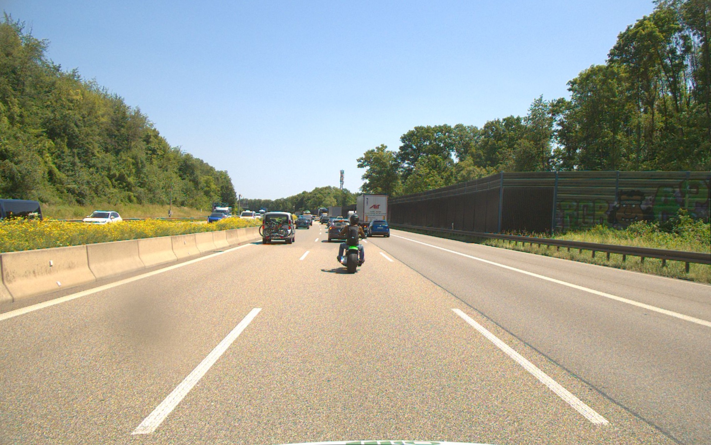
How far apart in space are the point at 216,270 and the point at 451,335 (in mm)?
10906

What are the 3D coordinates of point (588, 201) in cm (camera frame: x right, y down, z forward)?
(1477, -105, 3886)

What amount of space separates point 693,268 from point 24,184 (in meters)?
62.3

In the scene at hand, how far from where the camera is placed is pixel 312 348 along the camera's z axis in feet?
23.0

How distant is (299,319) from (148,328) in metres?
2.15

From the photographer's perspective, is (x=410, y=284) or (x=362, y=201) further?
(x=362, y=201)

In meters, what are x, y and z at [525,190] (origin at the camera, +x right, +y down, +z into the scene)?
(11.40, -1.90, 41.62)

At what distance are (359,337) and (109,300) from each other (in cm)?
556

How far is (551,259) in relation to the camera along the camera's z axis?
24.5 meters

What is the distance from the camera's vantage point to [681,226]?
111 feet

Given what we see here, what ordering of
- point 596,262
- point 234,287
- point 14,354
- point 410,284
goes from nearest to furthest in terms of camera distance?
point 14,354, point 234,287, point 410,284, point 596,262

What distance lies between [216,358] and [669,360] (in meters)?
5.01

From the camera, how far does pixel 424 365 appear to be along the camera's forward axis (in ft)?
20.6

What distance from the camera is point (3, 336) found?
753cm

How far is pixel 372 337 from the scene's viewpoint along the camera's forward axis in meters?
7.72

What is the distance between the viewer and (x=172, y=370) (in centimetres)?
596

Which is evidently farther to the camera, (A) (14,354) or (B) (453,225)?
(B) (453,225)

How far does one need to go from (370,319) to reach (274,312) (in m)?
1.70

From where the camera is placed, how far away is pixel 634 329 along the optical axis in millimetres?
8711

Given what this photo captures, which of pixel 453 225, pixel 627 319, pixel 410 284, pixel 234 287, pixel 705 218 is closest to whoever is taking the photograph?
pixel 627 319

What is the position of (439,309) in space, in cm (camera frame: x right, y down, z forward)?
(135, 148, 1031)

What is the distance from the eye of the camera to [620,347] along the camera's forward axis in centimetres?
731

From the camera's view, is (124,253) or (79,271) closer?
(79,271)
